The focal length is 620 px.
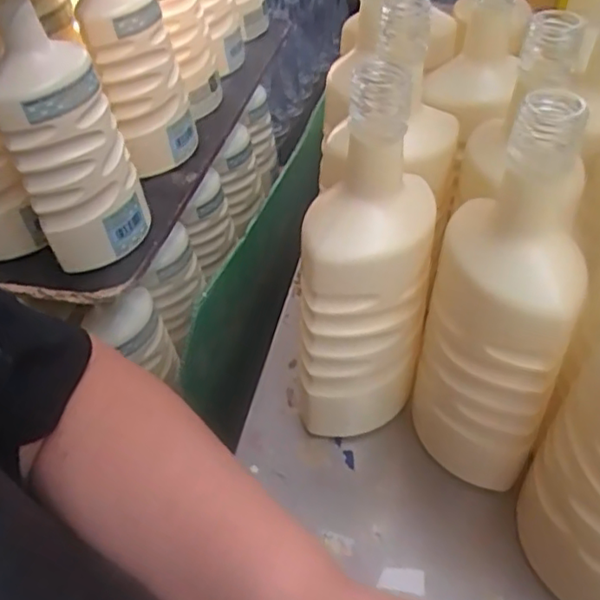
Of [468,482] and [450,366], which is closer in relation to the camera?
[450,366]

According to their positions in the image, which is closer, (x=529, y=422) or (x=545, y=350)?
(x=545, y=350)

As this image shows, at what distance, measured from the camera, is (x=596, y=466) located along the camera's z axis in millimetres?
298

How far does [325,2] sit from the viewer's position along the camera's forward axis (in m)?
1.212

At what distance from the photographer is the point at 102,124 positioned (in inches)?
19.73

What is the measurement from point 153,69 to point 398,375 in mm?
376

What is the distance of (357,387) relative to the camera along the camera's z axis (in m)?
0.409

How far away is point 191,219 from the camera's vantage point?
0.768 metres

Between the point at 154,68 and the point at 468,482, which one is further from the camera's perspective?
the point at 154,68

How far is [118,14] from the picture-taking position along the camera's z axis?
54.4 centimetres

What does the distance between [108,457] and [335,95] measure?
0.305 meters

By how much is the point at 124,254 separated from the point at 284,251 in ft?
0.479

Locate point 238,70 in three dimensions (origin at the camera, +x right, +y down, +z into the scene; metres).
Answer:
(-0.076, -0.286, 0.777)

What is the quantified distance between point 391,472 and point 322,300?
153 mm

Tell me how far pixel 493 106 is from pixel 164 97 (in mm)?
324

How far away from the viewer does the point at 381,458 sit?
443mm

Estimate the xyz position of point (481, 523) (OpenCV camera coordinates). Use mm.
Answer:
(121, 148, 414)

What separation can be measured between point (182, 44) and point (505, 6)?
36.7 cm

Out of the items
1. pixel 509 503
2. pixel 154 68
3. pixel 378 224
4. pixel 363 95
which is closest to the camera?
pixel 363 95

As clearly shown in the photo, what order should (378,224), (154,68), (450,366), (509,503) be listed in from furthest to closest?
1. (154,68)
2. (509,503)
3. (450,366)
4. (378,224)

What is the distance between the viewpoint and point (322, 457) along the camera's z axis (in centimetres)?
44.4

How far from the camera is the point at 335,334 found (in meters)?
0.373

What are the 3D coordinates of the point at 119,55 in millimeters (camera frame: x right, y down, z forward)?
(-160, -217, 551)
